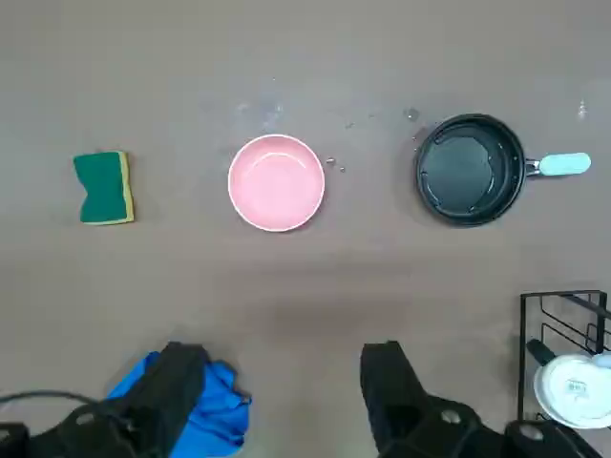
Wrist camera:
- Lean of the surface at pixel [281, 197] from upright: 84 deg
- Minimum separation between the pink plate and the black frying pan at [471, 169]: 13.6cm
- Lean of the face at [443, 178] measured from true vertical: 87 deg
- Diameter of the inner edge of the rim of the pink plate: 12.2cm
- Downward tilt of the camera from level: 84 deg
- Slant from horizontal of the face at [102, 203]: 5 deg
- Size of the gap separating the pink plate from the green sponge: 15.2cm
